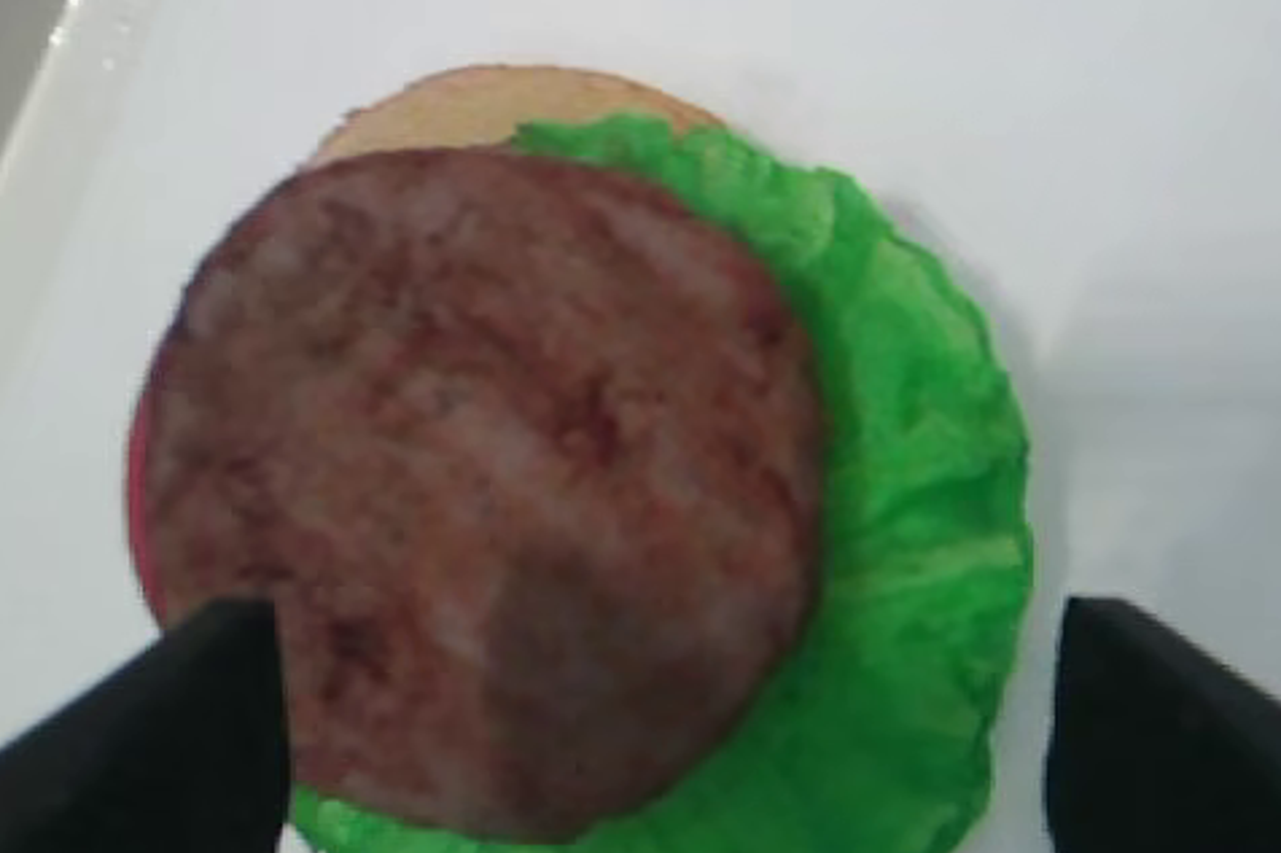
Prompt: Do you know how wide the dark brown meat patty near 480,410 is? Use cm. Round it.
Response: 9 centimetres.

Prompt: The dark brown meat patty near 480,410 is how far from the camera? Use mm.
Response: 154 millimetres.

